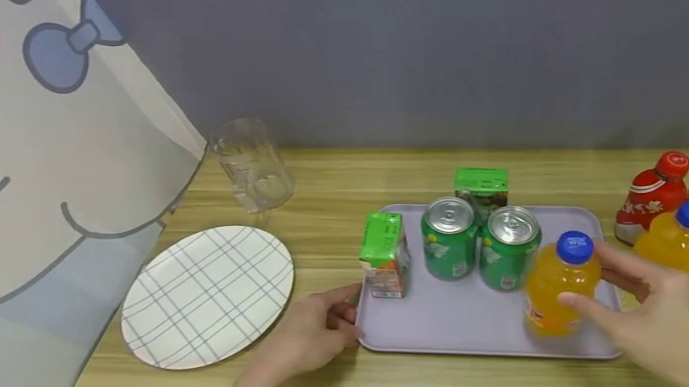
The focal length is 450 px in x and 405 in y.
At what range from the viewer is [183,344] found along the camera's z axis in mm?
576

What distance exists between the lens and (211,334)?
57.7 cm

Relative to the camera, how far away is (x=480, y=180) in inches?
20.51

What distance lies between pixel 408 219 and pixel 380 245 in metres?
0.14

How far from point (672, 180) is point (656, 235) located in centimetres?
7.5

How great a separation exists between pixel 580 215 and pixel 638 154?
0.18 meters

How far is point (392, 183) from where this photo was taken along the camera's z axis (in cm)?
68.2

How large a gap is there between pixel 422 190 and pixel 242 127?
267mm

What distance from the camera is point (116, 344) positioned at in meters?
0.59

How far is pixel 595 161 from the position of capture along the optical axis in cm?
64.1

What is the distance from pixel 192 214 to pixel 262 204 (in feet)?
0.36

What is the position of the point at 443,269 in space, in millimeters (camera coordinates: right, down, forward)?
(119, 101, 541)

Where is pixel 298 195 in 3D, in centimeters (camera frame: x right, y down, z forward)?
(-6.5, 0.2, 70.4)

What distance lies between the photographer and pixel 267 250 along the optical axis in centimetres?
63.5

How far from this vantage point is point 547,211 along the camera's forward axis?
0.59m

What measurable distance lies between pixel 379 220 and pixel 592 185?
33.8 centimetres

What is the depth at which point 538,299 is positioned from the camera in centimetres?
41.6

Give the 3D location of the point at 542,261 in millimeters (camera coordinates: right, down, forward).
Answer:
(180, 70, 395)
